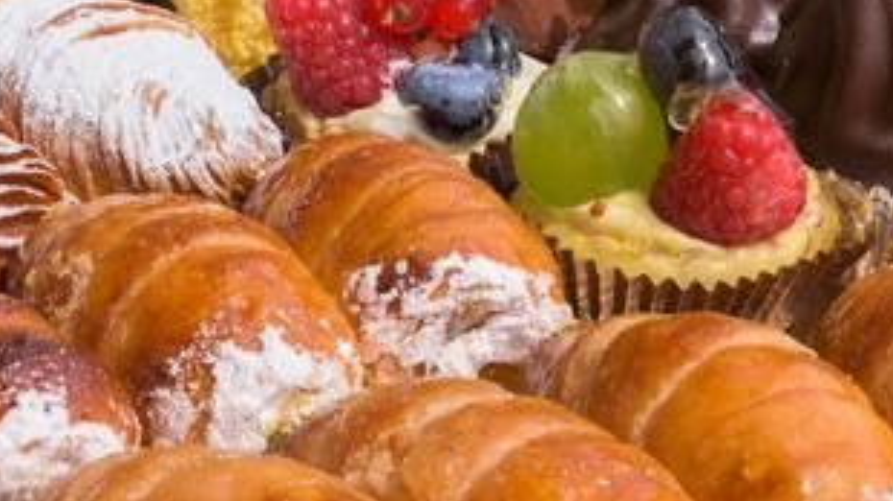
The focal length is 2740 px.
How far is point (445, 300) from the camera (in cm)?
33.1
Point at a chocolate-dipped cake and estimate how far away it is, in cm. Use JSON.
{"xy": [891, 70], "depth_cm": 38.4}
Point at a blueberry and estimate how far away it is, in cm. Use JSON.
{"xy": [684, 53], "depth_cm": 36.0}
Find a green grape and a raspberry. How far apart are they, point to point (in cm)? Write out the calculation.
Green grape: at (589, 131), depth ≈ 36.8 cm
Raspberry: at (733, 174), depth ≈ 36.1 cm
Gap across the image ≈ 1.9 cm
Depth gap = 36.8 - 36.1 = 0.7 cm
Total distance = sqrt(gap across the image^2 + depth gap^2) = sqrt(1.9^2 + 0.7^2) = 2.0 cm
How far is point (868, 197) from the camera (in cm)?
38.4
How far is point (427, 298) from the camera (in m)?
0.331
